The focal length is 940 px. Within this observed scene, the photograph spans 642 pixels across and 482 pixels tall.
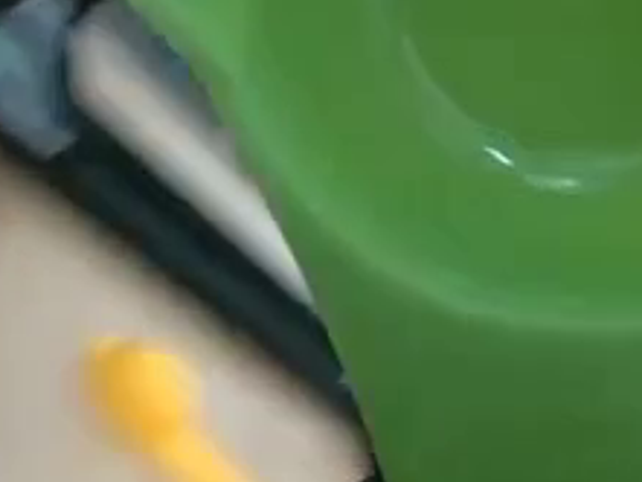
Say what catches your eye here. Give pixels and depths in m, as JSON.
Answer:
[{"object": "yellow cup", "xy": [169, 442], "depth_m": 0.435}, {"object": "green measuring cup", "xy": [588, 123], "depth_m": 0.076}]

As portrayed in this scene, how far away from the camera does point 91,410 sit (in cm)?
41.3

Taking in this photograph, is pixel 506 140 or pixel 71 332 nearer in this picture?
pixel 506 140

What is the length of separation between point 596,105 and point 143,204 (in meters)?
0.458

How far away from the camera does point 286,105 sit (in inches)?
2.95

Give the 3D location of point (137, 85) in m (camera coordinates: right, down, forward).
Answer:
(-0.108, -0.093, 0.610)

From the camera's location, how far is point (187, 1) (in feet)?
0.237

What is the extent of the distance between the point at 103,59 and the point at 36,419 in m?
0.270

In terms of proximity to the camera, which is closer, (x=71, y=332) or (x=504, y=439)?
(x=504, y=439)

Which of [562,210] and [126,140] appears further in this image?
[126,140]

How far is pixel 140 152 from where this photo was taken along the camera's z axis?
21.82 inches

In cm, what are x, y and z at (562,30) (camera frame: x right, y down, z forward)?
(1.9, -1.7, 7.5)

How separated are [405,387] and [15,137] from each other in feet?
1.344

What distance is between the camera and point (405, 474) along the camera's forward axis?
0.267ft

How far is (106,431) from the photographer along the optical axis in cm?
41.2

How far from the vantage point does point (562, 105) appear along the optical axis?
0.076 m

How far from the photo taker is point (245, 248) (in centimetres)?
60.6
